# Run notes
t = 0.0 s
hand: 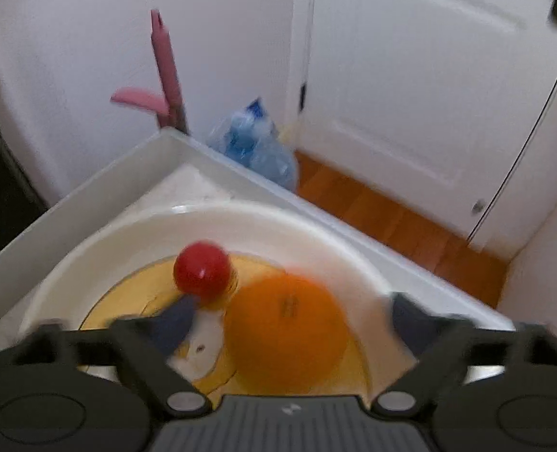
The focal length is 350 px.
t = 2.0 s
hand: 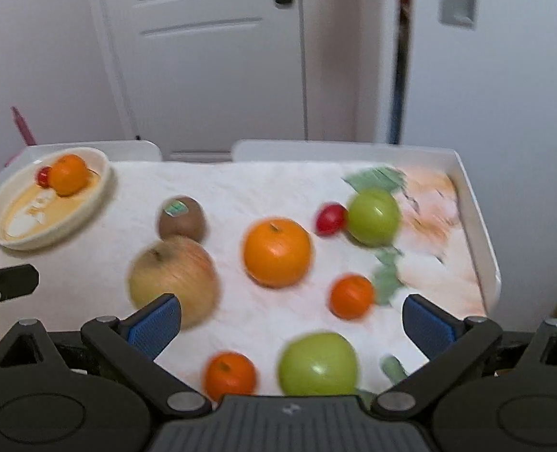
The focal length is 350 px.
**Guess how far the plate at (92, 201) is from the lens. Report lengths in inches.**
14.7

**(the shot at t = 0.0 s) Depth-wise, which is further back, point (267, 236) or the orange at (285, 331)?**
point (267, 236)

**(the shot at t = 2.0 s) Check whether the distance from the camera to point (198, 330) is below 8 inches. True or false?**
False

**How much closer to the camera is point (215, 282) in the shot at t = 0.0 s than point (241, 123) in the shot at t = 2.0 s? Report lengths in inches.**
47.4

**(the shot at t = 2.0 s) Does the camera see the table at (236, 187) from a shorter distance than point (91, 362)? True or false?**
False

